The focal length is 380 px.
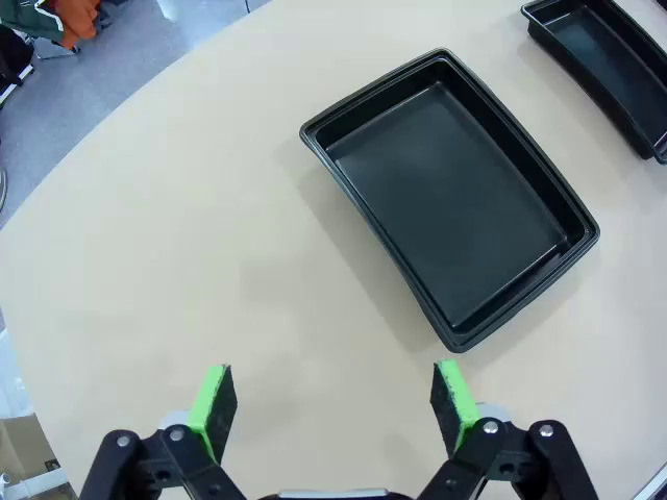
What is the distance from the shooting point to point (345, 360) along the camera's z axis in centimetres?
25.5

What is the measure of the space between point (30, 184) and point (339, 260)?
76.56 inches

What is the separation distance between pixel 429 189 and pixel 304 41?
18.3cm

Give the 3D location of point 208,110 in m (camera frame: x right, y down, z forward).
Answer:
(-0.112, -0.129, 0.307)

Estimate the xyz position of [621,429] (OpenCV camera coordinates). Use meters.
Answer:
(0.232, 0.141, 0.214)

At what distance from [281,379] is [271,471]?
0.242 ft

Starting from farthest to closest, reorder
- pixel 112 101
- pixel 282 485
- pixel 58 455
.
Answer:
1. pixel 112 101
2. pixel 58 455
3. pixel 282 485

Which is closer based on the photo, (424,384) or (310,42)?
(424,384)

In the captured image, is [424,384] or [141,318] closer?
[424,384]

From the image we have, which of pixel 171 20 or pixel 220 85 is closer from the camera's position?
pixel 220 85

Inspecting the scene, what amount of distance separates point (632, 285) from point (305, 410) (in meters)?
0.274

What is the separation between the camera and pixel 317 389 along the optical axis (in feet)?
0.832

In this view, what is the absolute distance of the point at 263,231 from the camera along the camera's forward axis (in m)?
0.279

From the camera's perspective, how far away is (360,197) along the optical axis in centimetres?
27.1

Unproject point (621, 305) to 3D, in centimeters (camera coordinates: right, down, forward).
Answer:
(22.7, 4.0, 23.3)

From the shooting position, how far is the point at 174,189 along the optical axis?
29.7 cm

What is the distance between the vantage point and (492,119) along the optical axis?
25.4 cm

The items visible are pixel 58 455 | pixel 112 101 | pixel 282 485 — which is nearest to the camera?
pixel 282 485

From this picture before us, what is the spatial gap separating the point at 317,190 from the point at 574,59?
25.4cm

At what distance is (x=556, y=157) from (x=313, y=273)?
215 mm

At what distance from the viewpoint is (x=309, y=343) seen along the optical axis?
0.854ft

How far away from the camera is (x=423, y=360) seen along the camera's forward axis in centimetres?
24.8

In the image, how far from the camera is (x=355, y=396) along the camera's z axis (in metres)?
0.249
